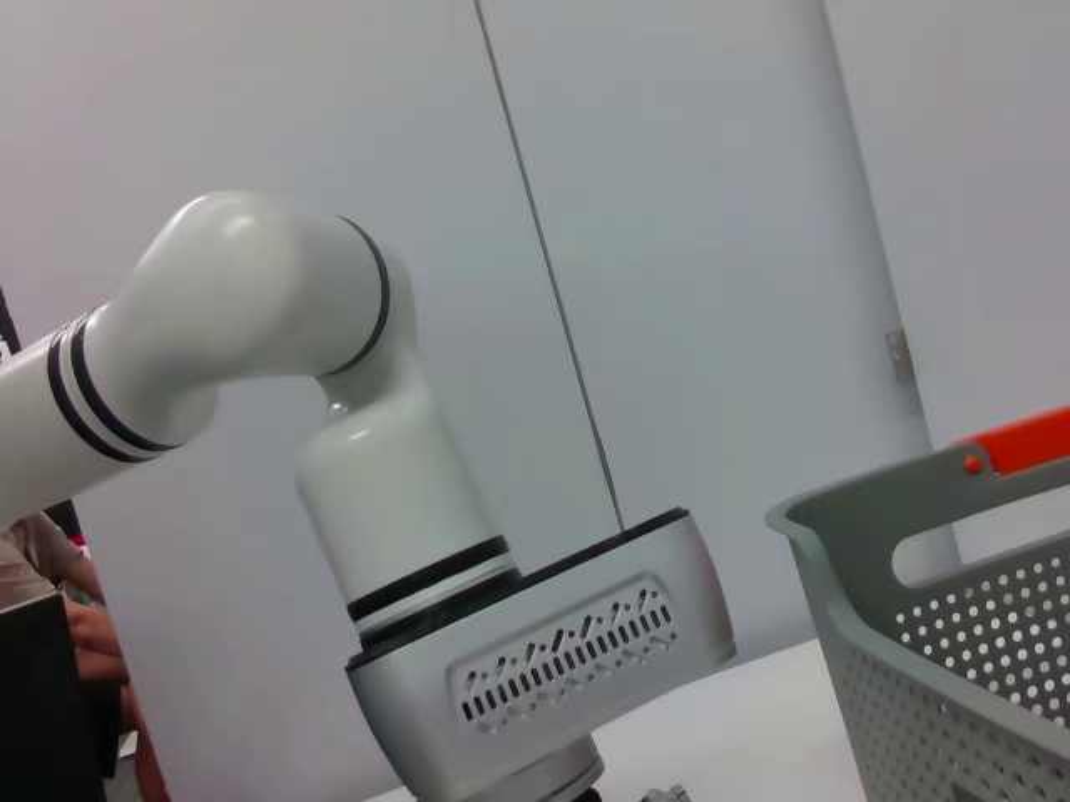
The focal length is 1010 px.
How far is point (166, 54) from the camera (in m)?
0.742
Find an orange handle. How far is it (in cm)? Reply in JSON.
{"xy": [1034, 441], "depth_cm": 52.3}
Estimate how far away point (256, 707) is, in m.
0.792
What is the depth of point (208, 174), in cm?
75.7
